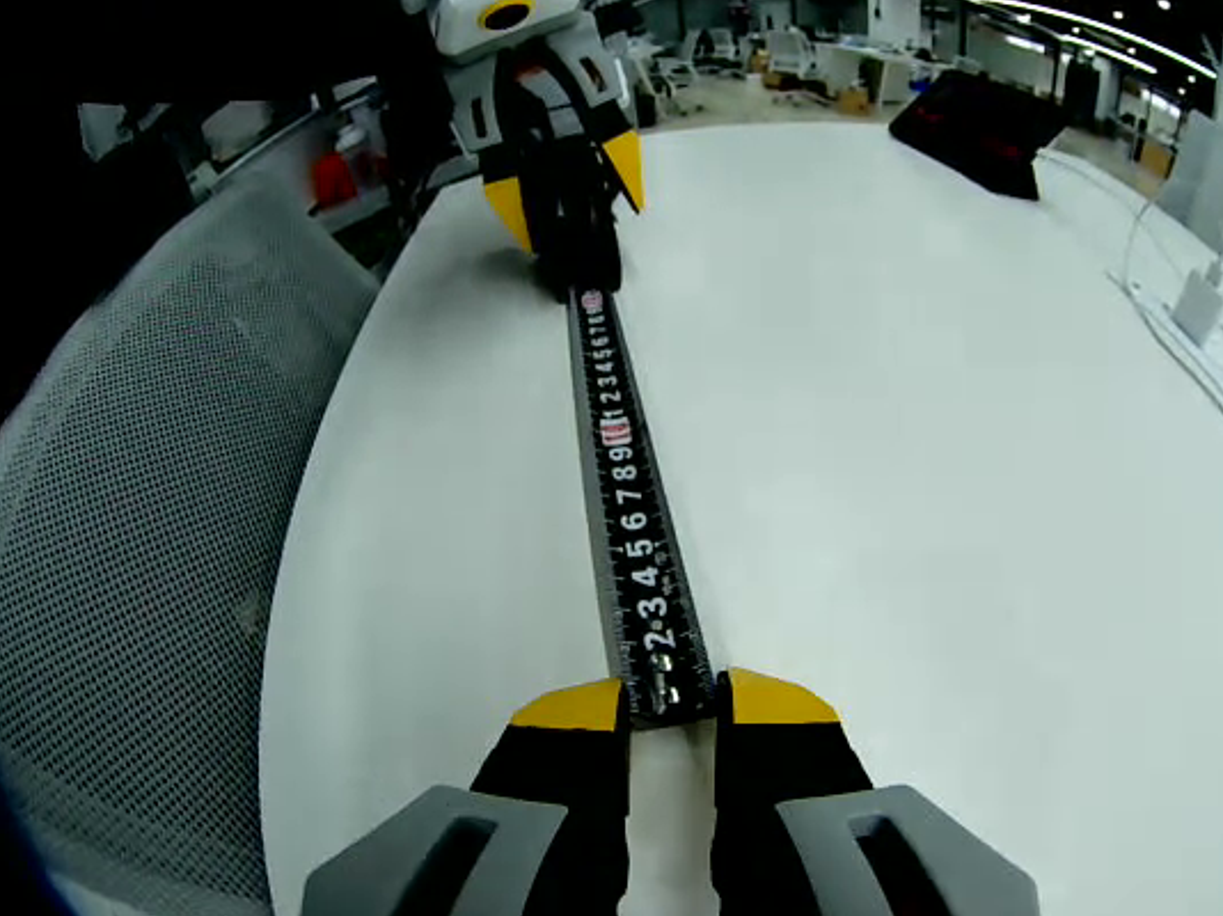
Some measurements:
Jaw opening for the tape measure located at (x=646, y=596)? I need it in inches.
~1 in.
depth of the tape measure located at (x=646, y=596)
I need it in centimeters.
~13 cm.
